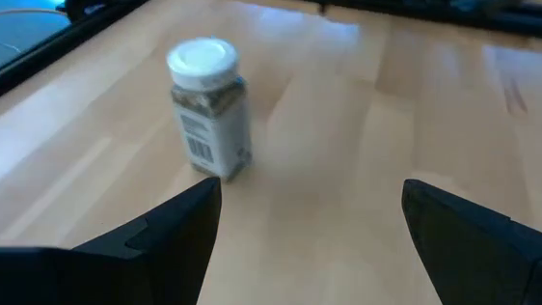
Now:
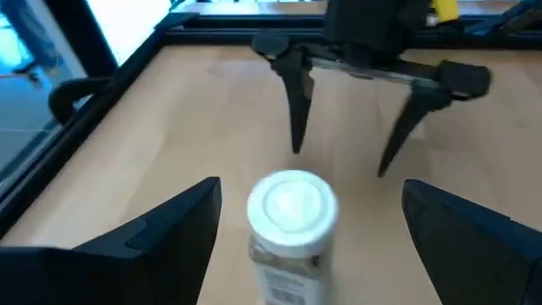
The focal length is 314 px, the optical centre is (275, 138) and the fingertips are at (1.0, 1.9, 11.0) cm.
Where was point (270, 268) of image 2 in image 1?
[183, 110]
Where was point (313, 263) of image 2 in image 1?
[213, 101]
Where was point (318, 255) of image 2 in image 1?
[218, 90]
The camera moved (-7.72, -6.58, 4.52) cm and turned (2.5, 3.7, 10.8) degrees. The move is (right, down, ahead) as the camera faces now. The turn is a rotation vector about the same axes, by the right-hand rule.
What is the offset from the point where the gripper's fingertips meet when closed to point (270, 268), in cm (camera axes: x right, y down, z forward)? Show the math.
Match in image 1: (183, 110)
Lens distortion: small
With the camera's turn undone = (183, 110) rotated by (-2.5, -3.7, -10.8) degrees = (158, 143)
Shift in y = 143 - 268 = -125 px
Pixels from centre = 143 - 138 = 5 px
Depth = (focal length * move down - pixels from centre * move ahead) / shift = (314 * (-6.58) - 5 * 4.52) / (-125) = (-2066.12 - 22.6) / (-125) = -2088.72 / (-125) = 16.7 cm
Right of the camera = (x - centre x) * depth / focal length = (270 - 275) * 16.7 / 314 = -0.3 cm
Down from the camera = (y - centre y) * depth / focal length = (268 - 138) * 16.7 / 314 = 6.9 cm
From the fingertips = (right, down, depth) - fingertips = (-0.3, 6.9, 16.7) - (1.0, 1.9, 11.0) = (-1.3, 5.0, 5.7) cm
Would the fingertips close on that exact spot? no
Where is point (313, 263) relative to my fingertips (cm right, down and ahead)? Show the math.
Match in image 1: (213, 101)
Lens distortion: small
With the camera's turn undone = (213, 101) rotated by (-2.5, -3.7, -10.8) degrees = (187, 129)
Shift in y = 129 - 263 = -134 px
Pixels from centre = 129 - 138 = -9 px
Depth = (focal length * move down - pixels from centre * move ahead) / shift = (314 * (-6.58) - (-9) * 4.52) / (-134) = (-2066.12 - (-40.68)) / (-134) = -2025.44 / (-134) = 15.1 cm
Right of the camera = (x - centre x) * depth / focal length = (313 - 275) * 15.1 / 314 = 1.8 cm
Down from the camera = (y - centre y) * depth / focal length = (263 - 138) * 15.1 / 314 = 6.0 cm
From the fingertips = (right, down, depth) - fingertips = (1.8, 6.0, 15.1) - (1.0, 1.9, 11.0) = (0.8, 4.1, 4.1) cm
Would the fingertips close on that exact spot? no
